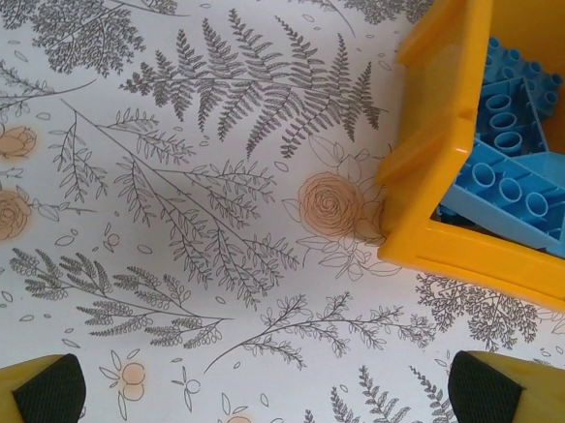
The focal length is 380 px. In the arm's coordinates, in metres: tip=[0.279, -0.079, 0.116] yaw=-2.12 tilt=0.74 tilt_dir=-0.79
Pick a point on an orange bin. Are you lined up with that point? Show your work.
Orange bin: at (443, 53)
Going straight down, the gripper lands at: (222, 353)
Gap right in the picture: about 0.107 m
Gap up in the picture: about 0.147 m
Picture right, in the arm's axes = (cos(yaw), sin(yaw)) = (cos(-2.12), sin(-2.12)) = (-0.522, -0.853)
Picture up, in the arm's axes = (-sin(yaw), cos(yaw)) = (0.853, -0.522)
Move = gap right * picture right + gap up * picture up = 0.107 * (-0.522, -0.853) + 0.147 * (0.853, -0.522) = (0.070, -0.168) m
Target = tip + move = (0.279, -0.079) + (0.070, -0.168) = (0.349, -0.247) m
Length of the move = sqrt(0.070^2 + (-0.168)^2) = 0.182 m
Lined up (within 0.02 m)? 0.182 >= 0.02, so no
